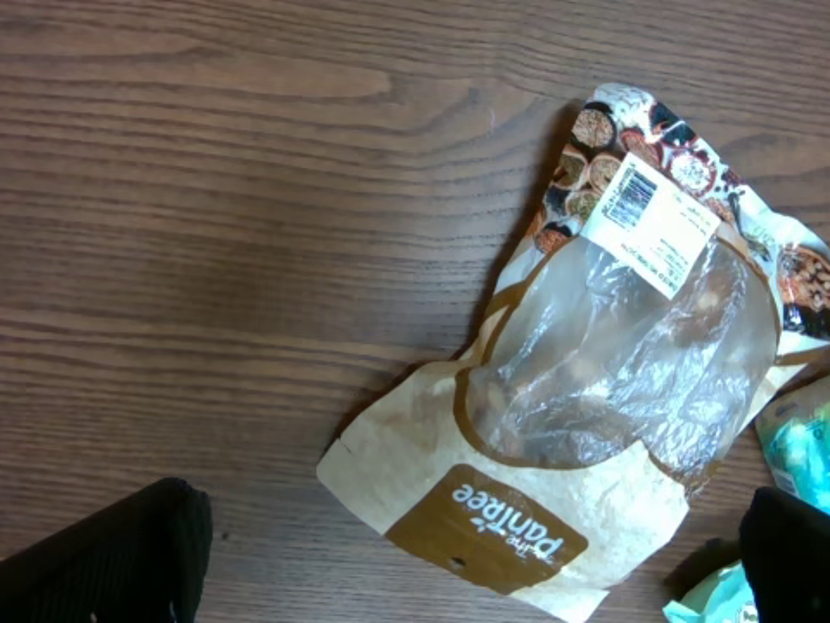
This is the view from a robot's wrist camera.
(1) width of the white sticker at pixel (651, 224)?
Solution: 4.4 cm
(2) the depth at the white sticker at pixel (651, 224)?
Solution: 21.6 cm
